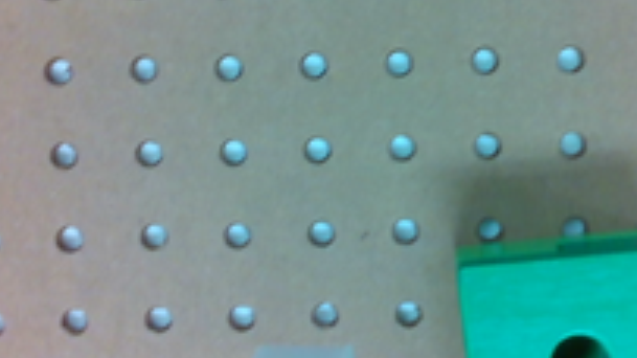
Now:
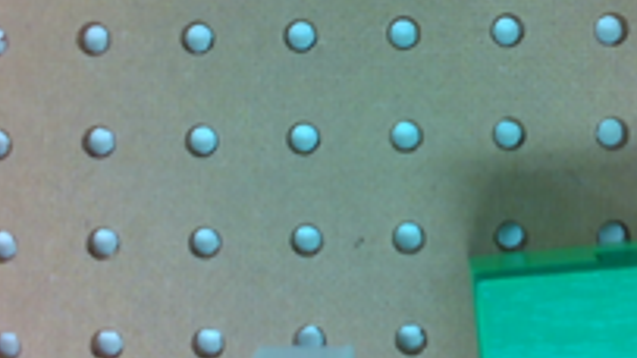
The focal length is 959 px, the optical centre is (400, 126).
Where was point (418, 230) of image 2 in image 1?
[413, 225]
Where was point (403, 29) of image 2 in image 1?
[398, 60]
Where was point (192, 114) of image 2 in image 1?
[225, 131]
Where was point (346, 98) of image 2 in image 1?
[352, 117]
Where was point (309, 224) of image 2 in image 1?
[323, 220]
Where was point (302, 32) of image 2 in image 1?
[315, 63]
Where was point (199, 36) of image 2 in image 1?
[229, 66]
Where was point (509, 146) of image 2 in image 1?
[488, 155]
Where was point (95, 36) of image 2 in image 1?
[144, 66]
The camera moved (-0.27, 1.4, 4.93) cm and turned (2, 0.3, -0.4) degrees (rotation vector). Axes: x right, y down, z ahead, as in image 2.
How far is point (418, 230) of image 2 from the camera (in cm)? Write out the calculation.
In image 1: (413, 225)
Lens distortion: small
Without the rotation = (413, 225) rotated by (-2, -0.3, 0.4) degrees = (407, 259)
Disparity in y = 259 - 230 = 29 px
Pixels from centre = 259 - 126 = 133 px
Depth = (focal length * move down - pixels from centre * move ahead) / disparity = (959 * 1.4 - 133 * 4.93) / 29 = (1342.6 - 655.69) / 29 = 686.91 / 29 = 23.7 cm
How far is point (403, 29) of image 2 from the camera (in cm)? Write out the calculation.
In image 1: (398, 60)
Lens distortion: small
Without the rotation = (398, 60) rotated by (-2, -0.3, 0.4) degrees = (393, 94)
Disparity in y = 94 - 29 = 65 px
Pixels from centre = 94 - 126 = -32 px
Depth = (focal length * move down - pixels from centre * move ahead) / disparity = (959 * 1.4 - (-32) * 4.93) / 65 = (1342.6 - (-157.76)) / 65 = 1500.36 / 65 = 23.1 cm
